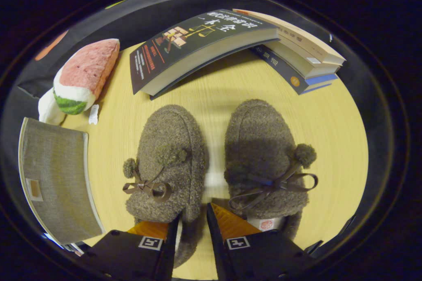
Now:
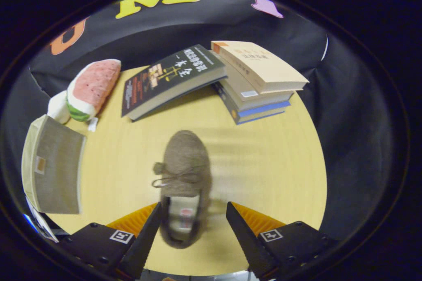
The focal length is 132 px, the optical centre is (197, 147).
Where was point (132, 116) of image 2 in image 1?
[150, 89]
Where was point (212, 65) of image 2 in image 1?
[261, 24]
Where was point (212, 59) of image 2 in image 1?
[256, 19]
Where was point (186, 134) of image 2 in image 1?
[263, 106]
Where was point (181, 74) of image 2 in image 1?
[222, 29]
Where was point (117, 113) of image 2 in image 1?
[126, 91]
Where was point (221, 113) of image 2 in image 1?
[277, 81]
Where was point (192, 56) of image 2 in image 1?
[223, 16]
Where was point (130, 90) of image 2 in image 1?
[140, 59]
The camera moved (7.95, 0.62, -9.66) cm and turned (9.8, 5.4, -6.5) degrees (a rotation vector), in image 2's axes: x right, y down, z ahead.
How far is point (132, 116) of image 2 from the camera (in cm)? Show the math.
Match in image 1: (150, 89)
Lens distortion: too large to triangulate
Depth by eye ≈ 28.3 cm
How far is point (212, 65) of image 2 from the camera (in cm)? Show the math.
Match in image 1: (261, 24)
Lens distortion: too large to triangulate
Depth by eye ≈ 21.6 cm
